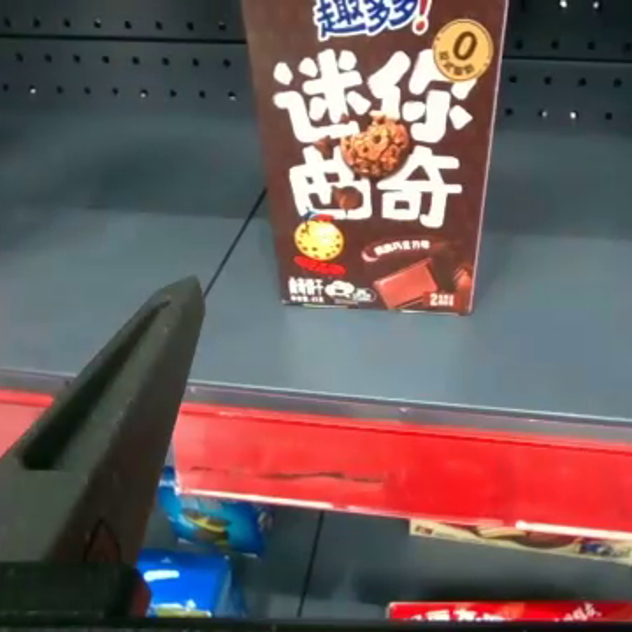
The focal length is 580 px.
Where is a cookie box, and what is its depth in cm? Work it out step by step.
Position in the image: (376, 158)
Edges: (265, 157), (488, 157)
Apparent size = 488 − 265 = 223 px
Actual size ≈ 8.8 cm
Depth = focal length × actual size / apparent size = 580 × 8.8 / 223 = 22.9 cm
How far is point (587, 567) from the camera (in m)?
0.708
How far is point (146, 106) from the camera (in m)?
0.464
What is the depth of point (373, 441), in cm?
23.7
